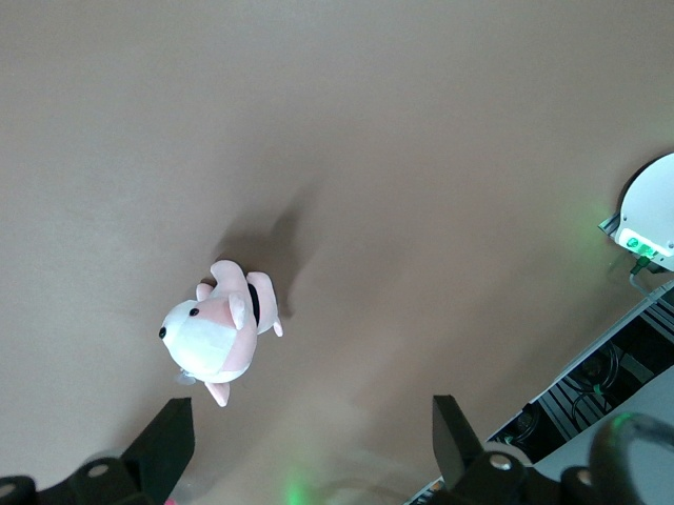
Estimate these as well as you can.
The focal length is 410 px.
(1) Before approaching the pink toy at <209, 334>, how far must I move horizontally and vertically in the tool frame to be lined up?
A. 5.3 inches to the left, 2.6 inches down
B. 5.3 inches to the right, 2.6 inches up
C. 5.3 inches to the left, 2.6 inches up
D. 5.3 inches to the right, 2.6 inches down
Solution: A. 5.3 inches to the left, 2.6 inches down
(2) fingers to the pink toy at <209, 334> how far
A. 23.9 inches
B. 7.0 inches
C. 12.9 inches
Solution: C. 12.9 inches
